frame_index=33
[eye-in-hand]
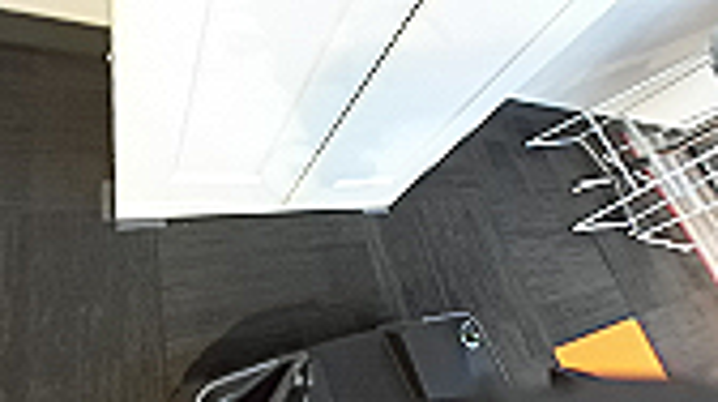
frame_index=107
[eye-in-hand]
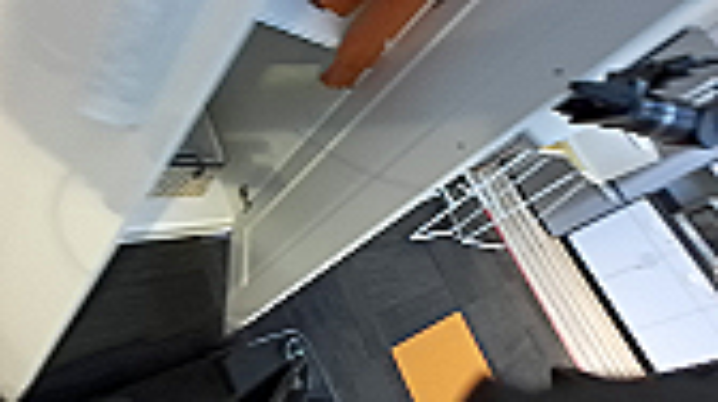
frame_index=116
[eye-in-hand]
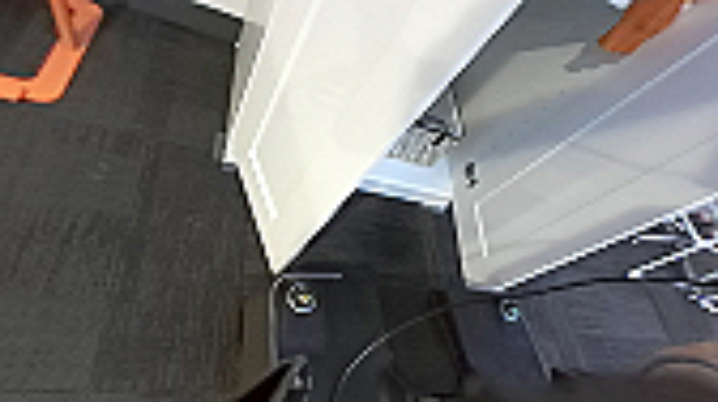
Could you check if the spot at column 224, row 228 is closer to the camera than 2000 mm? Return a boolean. true
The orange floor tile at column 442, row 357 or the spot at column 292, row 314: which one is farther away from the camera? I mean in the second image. Farther: the orange floor tile at column 442, row 357
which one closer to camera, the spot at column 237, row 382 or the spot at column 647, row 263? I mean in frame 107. Pretty sure it's the spot at column 237, row 382.
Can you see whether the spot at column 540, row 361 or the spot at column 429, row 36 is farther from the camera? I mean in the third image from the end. The spot at column 540, row 361, by depth.
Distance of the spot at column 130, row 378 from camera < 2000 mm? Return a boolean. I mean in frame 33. true
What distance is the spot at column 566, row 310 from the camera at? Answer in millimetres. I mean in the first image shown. It's about 1520 mm away.
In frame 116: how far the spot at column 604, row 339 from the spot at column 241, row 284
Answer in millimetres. About 1401 mm apart.
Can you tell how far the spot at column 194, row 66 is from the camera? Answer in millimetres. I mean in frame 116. It's about 1208 mm away.
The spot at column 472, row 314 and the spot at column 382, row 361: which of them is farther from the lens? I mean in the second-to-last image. My answer is the spot at column 472, row 314.
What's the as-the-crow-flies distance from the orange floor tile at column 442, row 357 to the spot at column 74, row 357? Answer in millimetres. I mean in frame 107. The distance is about 1377 mm.
